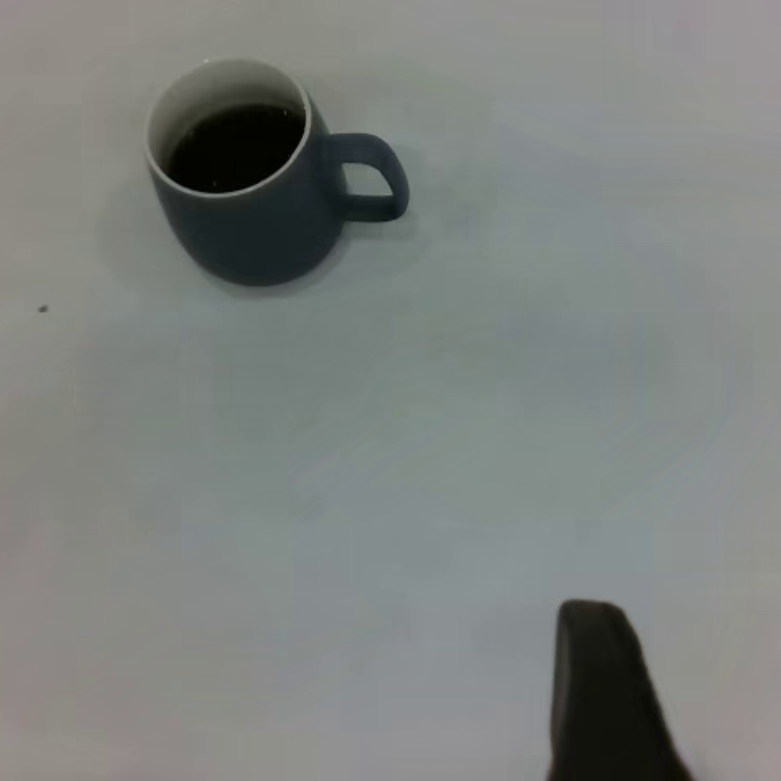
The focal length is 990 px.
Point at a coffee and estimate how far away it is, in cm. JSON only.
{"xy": [239, 145], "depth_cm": 52.6}
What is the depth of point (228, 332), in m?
0.525
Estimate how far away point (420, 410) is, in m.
0.498
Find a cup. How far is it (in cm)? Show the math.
Location: (257, 235)
Edges: (206, 63), (323, 258)
Size in pixels = √((323 - 206)² + (258 - 63)²) = 227 px
Real size ≈ 11.7 cm
Depth = focal length × real size / size in pixels = 990 × 11.7 / 227 = 51.0 cm
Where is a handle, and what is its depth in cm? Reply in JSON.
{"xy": [349, 147], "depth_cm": 49.3}
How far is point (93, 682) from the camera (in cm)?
45.8
